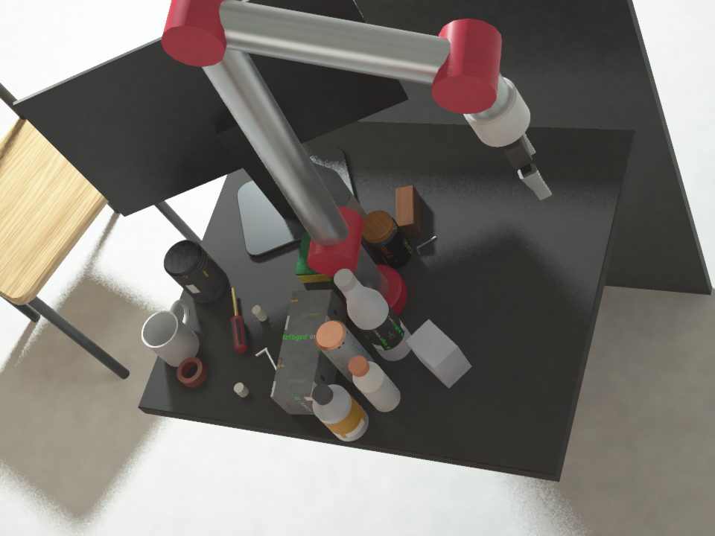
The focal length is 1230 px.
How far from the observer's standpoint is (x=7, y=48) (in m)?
4.02

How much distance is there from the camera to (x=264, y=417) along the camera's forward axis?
203.2cm

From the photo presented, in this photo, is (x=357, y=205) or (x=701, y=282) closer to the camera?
(x=357, y=205)

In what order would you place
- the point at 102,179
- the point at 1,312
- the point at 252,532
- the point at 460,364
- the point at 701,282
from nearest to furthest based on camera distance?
the point at 460,364
the point at 102,179
the point at 701,282
the point at 252,532
the point at 1,312

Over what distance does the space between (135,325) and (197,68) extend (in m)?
1.46

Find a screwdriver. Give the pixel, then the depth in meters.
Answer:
(237,327), 2.111 meters

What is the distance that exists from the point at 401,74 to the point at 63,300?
2.14 meters

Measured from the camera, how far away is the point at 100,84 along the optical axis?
189.3cm

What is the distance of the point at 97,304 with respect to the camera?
3.33m

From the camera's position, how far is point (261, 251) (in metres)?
2.19

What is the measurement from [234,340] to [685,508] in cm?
101.8

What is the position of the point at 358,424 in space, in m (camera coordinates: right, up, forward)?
(0.002, -0.246, 1.926)

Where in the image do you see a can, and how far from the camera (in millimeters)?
(195, 271), 2110 millimeters

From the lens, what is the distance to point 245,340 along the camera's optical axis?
2.10 metres

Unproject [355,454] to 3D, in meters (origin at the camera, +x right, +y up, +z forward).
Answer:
(-0.004, -0.428, 2.817)

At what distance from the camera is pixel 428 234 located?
2.09 metres

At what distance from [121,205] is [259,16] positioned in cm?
77.7

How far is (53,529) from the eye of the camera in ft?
9.92
